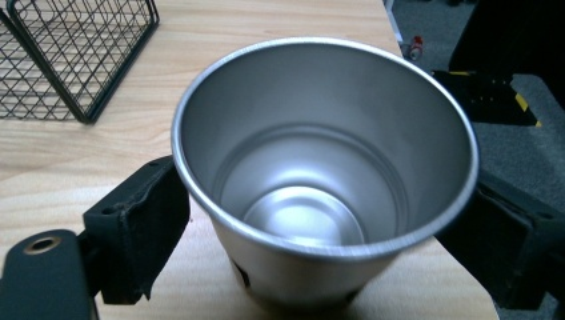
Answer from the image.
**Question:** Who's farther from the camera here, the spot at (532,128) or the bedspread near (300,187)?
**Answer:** Not in view.

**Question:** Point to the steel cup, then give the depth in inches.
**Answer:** (320,180), 4.7 in

